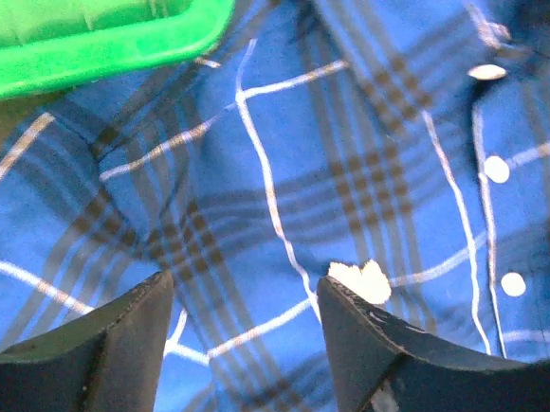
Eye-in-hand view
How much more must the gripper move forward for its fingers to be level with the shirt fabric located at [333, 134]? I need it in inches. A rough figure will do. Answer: 3 in
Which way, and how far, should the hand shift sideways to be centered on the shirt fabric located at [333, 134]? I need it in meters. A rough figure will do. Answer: Right 0.04 m
